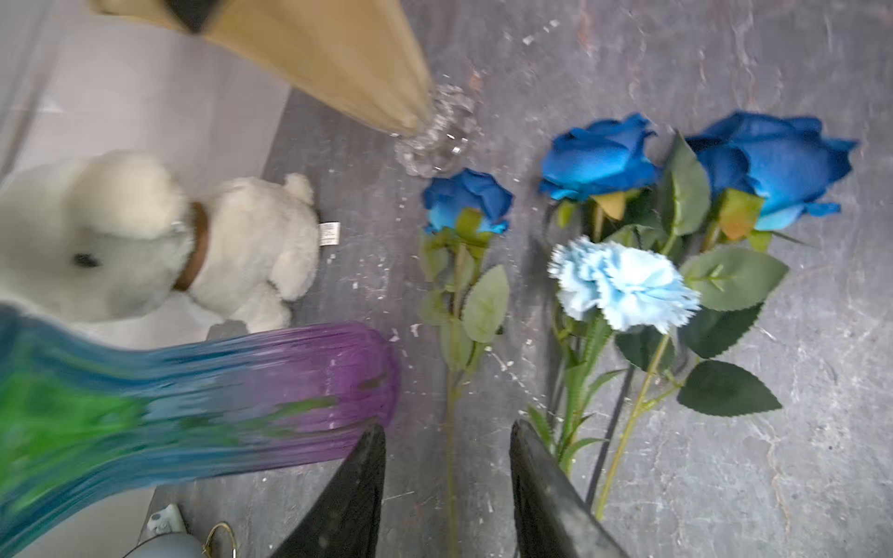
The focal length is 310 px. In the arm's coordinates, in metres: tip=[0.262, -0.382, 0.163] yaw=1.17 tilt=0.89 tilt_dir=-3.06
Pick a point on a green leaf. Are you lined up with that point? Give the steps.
Green leaf: pixel (721, 390)
Where the gripper would land if lowered straight down: (551, 399)
Error right in the image: about 0.087 m
Error up in the image: about 0.010 m
Image right, in the arm's axes = (cos(yaw), sin(yaw)) = (cos(1.17), sin(1.17)) = (0.390, 0.921)
Image up, in the arm's axes = (-sin(yaw), cos(yaw)) = (-0.921, 0.390)
Move = error right * image right + error up * image up = 0.087 * (0.390, 0.921) + 0.010 * (-0.921, 0.390) = (0.025, 0.084) m
Goal = tip + move = (0.262, -0.382) + (0.025, 0.084) = (0.287, -0.298) m
Distance to move = sqrt(0.025^2 + 0.084^2) = 0.088 m
Lined up (within 0.02 m)? 0.088 >= 0.02, so no
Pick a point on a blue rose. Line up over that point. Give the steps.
Blue rose: pixel (767, 156)
Where the gripper would land if lowered straight down: (551, 399)
Error right in the image: about 0.117 m
Error up in the image: about 0.104 m
Image right, in the arm's axes = (cos(yaw), sin(yaw)) = (cos(1.17), sin(1.17)) = (0.390, 0.921)
Image up, in the arm's axes = (-sin(yaw), cos(yaw)) = (-0.921, 0.390)
Move = error right * image right + error up * image up = 0.117 * (0.390, 0.921) + 0.104 * (-0.921, 0.390) = (-0.050, 0.148) m
Goal = tip + move = (0.262, -0.382) + (-0.050, 0.148) = (0.212, -0.234) m
Distance to move = sqrt((-0.050)^2 + 0.148^2) = 0.156 m
Lined up before moving (within 0.02 m)? 0.156 >= 0.02, so no
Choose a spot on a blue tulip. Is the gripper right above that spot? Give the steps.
Blue tulip: pixel (472, 189)
Where the gripper would land if lowered straight down: (551, 399)
Error right in the image: about -0.027 m
Error up in the image: about 0.130 m
Image right, in the arm's axes = (cos(yaw), sin(yaw)) = (cos(1.17), sin(1.17)) = (0.390, 0.921)
Image up, in the arm's axes = (-sin(yaw), cos(yaw)) = (-0.921, 0.390)
Move = error right * image right + error up * image up = -0.027 * (0.390, 0.921) + 0.130 * (-0.921, 0.390) = (-0.130, 0.026) m
Goal = tip + move = (0.262, -0.382) + (-0.130, 0.026) = (0.132, -0.356) m
Distance to move = sqrt((-0.130)^2 + 0.026^2) = 0.133 m
Lined up (within 0.02 m)? 0.133 >= 0.02, so no
